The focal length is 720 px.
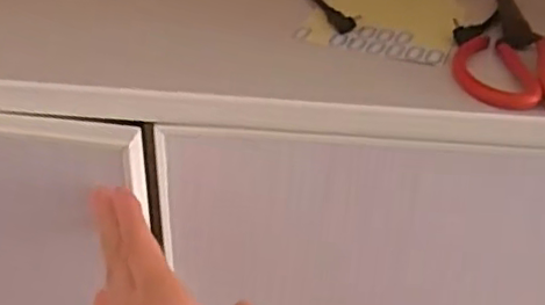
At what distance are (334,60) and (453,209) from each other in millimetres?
127

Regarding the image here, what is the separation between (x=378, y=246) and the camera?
18.70 inches

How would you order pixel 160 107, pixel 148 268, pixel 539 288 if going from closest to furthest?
pixel 148 268
pixel 160 107
pixel 539 288

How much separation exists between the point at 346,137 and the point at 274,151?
4.5 centimetres

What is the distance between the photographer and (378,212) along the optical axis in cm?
46.2

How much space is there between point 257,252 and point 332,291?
0.06 m

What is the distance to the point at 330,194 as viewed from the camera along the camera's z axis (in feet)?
1.50

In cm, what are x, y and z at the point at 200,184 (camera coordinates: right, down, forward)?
(-4.4, 2.0, 45.2)

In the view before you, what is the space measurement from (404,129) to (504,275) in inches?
5.17

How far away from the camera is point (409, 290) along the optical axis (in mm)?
490

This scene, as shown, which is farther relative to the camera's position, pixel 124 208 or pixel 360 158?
pixel 360 158

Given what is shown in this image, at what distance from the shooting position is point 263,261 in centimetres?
48.6

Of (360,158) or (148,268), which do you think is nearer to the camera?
(148,268)

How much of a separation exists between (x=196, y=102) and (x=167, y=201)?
0.229 feet

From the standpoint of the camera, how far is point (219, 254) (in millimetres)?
481

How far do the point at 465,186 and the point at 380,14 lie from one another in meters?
0.16

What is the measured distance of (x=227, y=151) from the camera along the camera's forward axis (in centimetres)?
44.2

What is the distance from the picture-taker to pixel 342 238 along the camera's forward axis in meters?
0.47

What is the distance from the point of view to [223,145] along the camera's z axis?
44.1cm

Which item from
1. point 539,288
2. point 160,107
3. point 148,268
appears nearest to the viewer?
point 148,268

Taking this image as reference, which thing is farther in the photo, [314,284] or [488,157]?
[314,284]

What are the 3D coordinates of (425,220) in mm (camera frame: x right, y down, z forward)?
(100, 45, 461)

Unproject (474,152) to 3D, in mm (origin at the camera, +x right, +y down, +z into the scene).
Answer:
(123, 0, 429)
